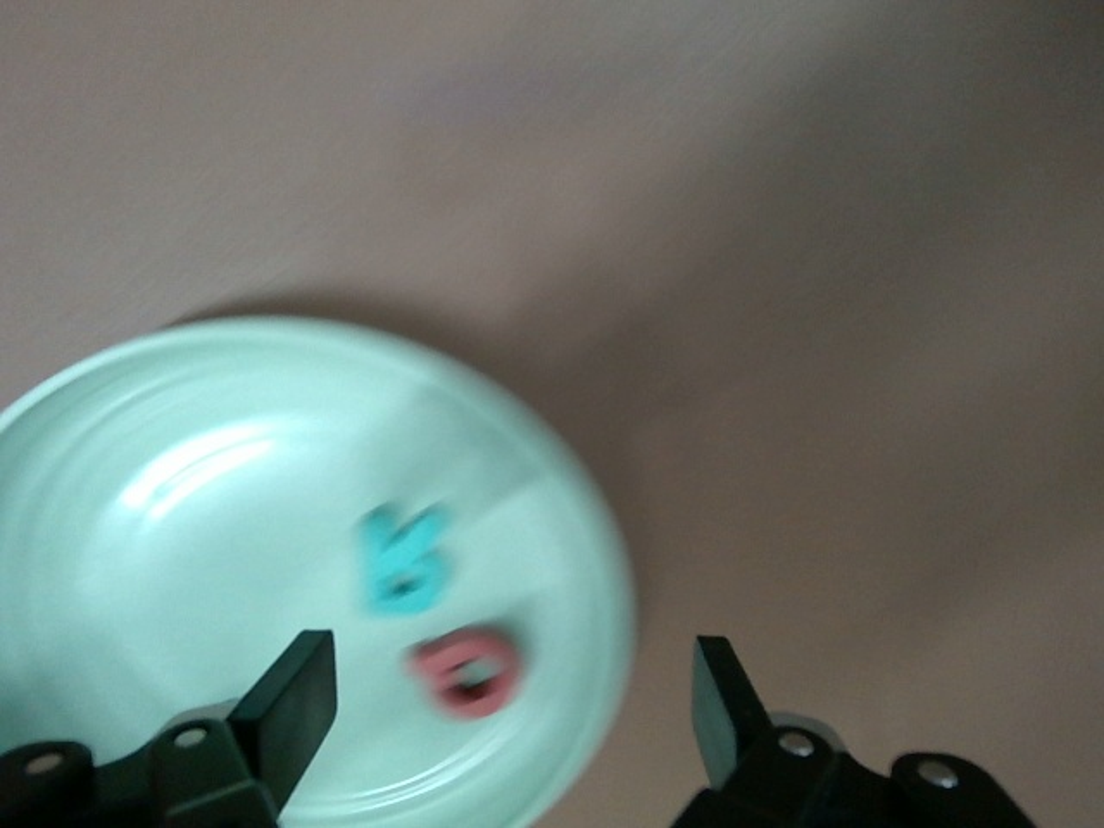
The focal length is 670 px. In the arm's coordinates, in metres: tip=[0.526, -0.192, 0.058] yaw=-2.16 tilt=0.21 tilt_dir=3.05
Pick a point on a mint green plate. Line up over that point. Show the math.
Mint green plate: pixel (194, 475)
Spot straight below the gripper: (507, 565)
Error right in the picture: about -0.093 m
Error up in the picture: about 0.036 m
Picture right, in the arm's axes = (cos(yaw), sin(yaw)) = (cos(-2.16), sin(-2.16)) = (-0.556, -0.831)
Picture up, in the arm's axes = (-sin(yaw), cos(yaw)) = (0.831, -0.556)
Move = error right * picture right + error up * picture up = -0.093 * (-0.556, -0.831) + 0.036 * (0.831, -0.556) = (0.082, 0.057) m
New position = tip + move = (0.526, -0.192) + (0.082, 0.057) = (0.608, -0.135) m
Distance to move = sqrt(0.082^2 + 0.057^2) = 0.100 m
Lined up already (within 0.02 m)? 0.100 >= 0.02, so no
